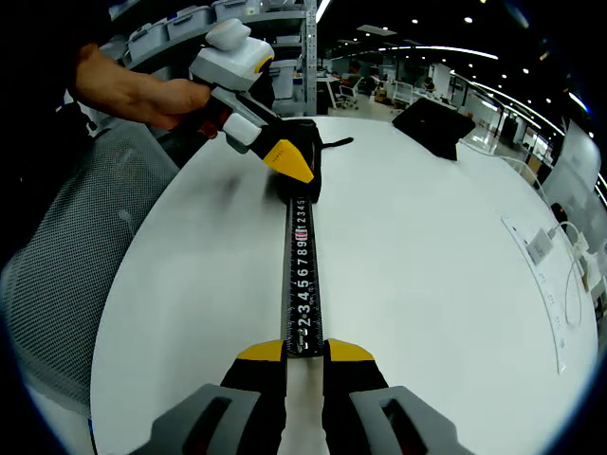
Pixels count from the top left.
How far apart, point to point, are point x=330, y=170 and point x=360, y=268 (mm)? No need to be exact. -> 170 mm
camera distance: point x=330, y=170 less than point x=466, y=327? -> No
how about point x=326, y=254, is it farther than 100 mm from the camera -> Yes
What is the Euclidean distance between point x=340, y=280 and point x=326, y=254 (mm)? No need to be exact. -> 29 mm
